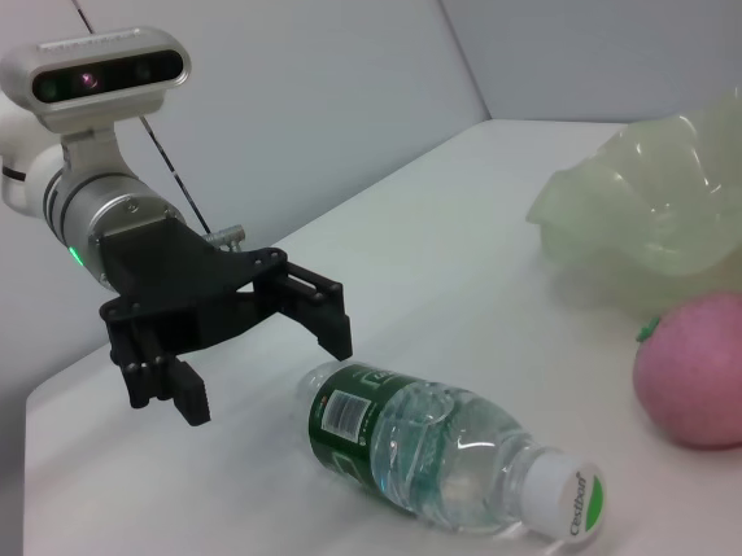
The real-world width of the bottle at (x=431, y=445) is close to 6 cm.
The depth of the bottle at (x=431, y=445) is 34 cm.
